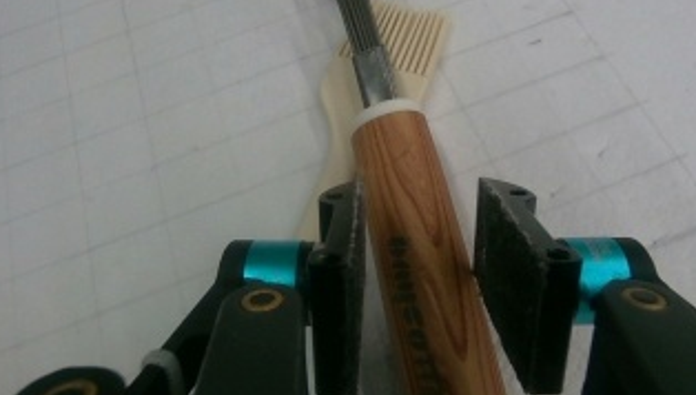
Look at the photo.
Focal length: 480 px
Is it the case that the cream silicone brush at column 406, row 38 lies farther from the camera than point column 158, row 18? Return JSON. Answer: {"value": false}
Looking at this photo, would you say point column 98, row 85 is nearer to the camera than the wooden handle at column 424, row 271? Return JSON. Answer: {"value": false}
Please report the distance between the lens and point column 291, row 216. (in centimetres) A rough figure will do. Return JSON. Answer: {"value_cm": 14}
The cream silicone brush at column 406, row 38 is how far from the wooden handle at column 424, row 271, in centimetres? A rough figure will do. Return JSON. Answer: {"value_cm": 9}
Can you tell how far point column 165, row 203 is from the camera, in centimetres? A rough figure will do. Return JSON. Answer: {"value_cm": 15}
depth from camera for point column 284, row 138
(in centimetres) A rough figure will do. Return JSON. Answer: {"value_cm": 15}
